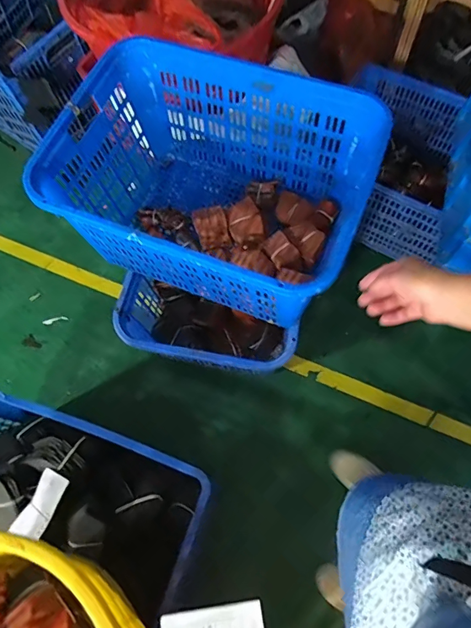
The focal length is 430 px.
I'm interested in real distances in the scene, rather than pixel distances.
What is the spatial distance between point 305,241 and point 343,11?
953 millimetres

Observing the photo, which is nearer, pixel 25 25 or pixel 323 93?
pixel 323 93

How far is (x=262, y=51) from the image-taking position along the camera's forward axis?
3.854ft

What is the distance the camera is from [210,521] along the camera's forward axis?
3.834ft

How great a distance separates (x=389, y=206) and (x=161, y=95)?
680 mm

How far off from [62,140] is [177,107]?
0.313 metres

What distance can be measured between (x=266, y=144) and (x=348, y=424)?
807 millimetres

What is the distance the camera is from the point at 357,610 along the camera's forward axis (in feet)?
2.049

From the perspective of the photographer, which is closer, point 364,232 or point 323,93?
point 323,93

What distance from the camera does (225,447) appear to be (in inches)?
50.62

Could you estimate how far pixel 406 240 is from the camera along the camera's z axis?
1.316 m

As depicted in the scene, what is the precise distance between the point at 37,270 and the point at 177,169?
0.633m

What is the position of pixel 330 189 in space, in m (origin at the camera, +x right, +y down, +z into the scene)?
(0.236, -0.310, 1.079)

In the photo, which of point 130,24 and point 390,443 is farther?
point 390,443

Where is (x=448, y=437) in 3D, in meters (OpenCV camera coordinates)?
(0.599, 0.348, 1.222)

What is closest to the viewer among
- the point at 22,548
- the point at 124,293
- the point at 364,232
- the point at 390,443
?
the point at 22,548

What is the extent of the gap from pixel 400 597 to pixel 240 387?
0.793 meters

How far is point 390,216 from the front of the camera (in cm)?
126.7

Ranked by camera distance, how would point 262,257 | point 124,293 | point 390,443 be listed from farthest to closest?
point 390,443 → point 124,293 → point 262,257

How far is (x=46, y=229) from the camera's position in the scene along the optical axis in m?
1.547

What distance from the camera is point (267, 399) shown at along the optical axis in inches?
51.89

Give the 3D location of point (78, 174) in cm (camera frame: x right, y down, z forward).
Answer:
(-34.0, -30.2, 93.9)

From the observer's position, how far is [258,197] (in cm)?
111.7
